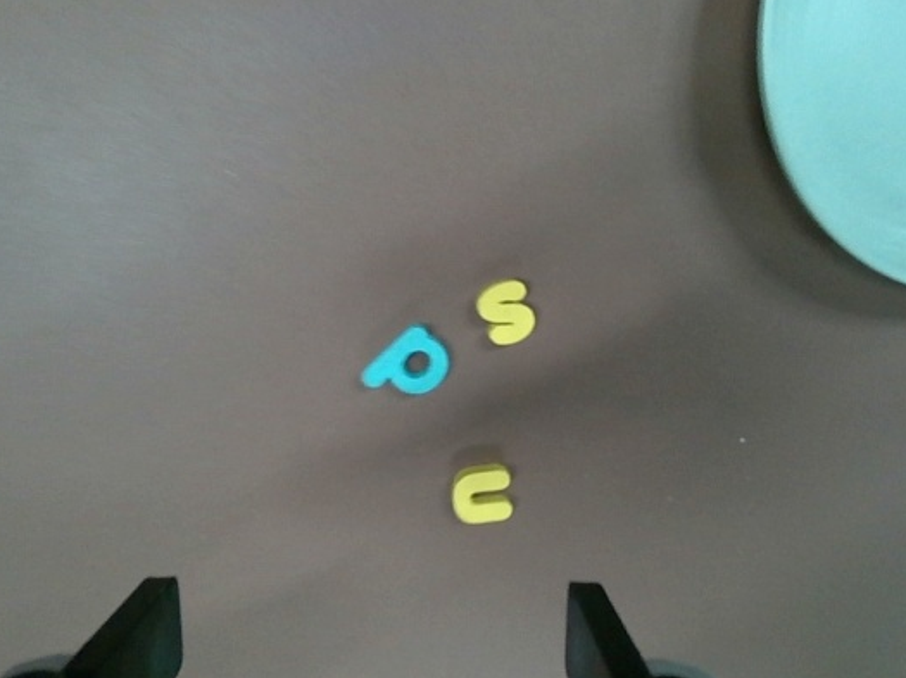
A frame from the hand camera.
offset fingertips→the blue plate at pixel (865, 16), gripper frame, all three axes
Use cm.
right by 17.5 cm, up by 17.4 cm, forward by 10.0 cm
